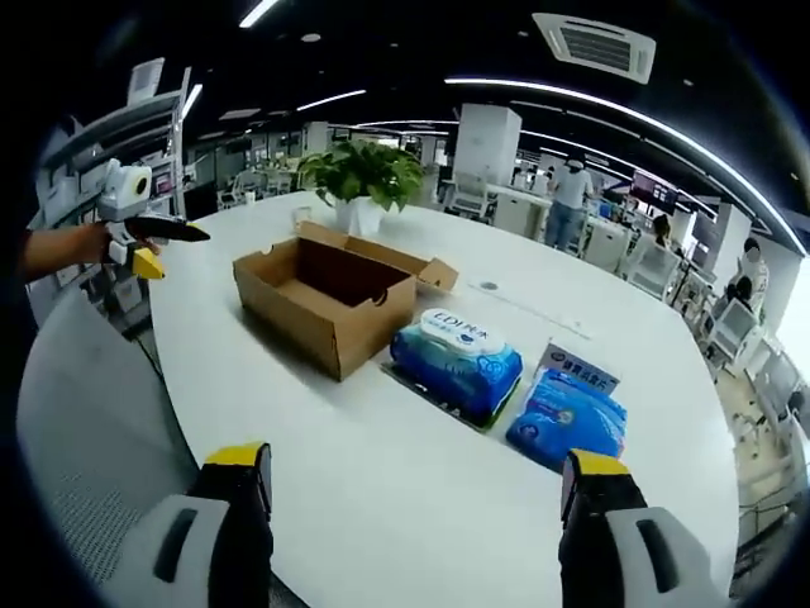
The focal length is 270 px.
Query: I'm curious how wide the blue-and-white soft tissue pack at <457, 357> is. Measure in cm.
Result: 9.9 centimetres
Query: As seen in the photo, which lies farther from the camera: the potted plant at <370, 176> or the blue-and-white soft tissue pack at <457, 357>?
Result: the potted plant
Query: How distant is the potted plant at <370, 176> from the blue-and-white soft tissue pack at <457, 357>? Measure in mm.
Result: 612 millimetres
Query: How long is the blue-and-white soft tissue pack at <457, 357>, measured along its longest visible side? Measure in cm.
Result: 13.9 centimetres
